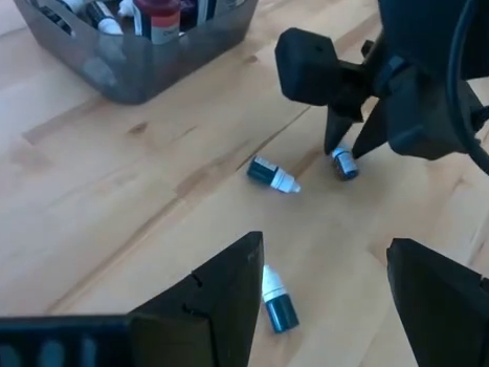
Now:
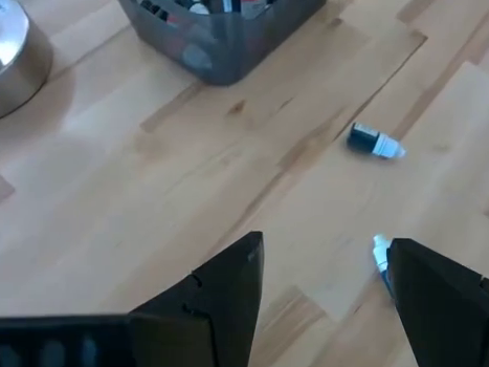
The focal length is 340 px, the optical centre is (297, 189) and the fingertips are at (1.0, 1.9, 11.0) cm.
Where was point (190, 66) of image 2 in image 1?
[90, 79]
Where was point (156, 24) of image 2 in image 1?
[56, 32]
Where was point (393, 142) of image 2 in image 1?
[289, 178]
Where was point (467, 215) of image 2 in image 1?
[352, 250]
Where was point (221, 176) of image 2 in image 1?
[113, 196]
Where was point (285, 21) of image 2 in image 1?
[200, 52]
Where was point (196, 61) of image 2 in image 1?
[98, 75]
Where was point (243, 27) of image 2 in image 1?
[154, 52]
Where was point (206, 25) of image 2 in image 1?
[116, 42]
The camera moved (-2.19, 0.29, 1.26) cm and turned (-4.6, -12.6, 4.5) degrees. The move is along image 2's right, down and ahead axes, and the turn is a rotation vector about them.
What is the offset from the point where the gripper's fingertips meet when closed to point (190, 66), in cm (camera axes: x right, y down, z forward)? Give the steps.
Match in image 1: (90, 79)
Lens distortion: small, but the shift is too small to rely on once the turn is undone
Estimated depth ≈ 29.7 cm
Right of the camera = (x − centre x) × depth / focal length = (190 − 297) × 29.7 / 340 = -9.3 cm
Down from the camera = (y − centre y) × depth / focal length = (66 − 189) × 29.7 / 340 = -10.7 cm
From the fingertips = (right, down, depth) − fingertips = (-9.3, -10.7, 29.7) − (1.0, 1.9, 11.0) = (-10.3, -12.6, 18.7) cm
Between the fingers? no
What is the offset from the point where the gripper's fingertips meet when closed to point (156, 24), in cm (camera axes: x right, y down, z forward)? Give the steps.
Match in image 1: (56, 32)
Lens distortion: small
With the camera's turn undone = (56, 32) rotated by (4.6, 12.6, -4.5) degrees = (137, 35)
Shift in x = 137 − 156 = -19 px
Pixels from centre = 137 − 297 = -160 px
Depth = (focal length × move right − pixels from centre × move ahead) / shift = (340 × (-2.19) − (-160) × 1.26) / (-19) = (-744.6 − (-201.6)) / (-19) = -543 / (-19) = 28.6 cm
Right of the camera ≈ -12.0 cm
Down from the camera ≈ -14.0 cm
From the fingertips = (right, down, depth) − fingertips = (-12.0, -14.0, 28.6) − (1.0, 1.9, 11.0) = (-13.0, -15.9, 17.6) cm
Between the fingers? no
